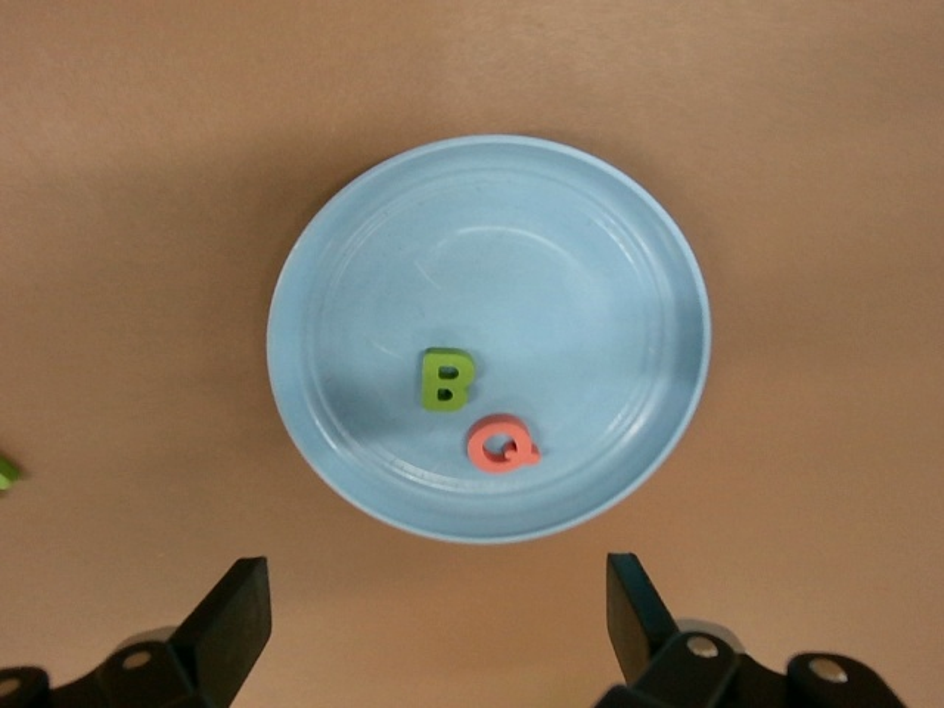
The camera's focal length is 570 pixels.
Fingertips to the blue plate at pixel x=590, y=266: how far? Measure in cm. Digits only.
15.3
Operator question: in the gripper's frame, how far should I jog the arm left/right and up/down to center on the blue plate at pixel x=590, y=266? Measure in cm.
6.4 to the right, 8.9 up
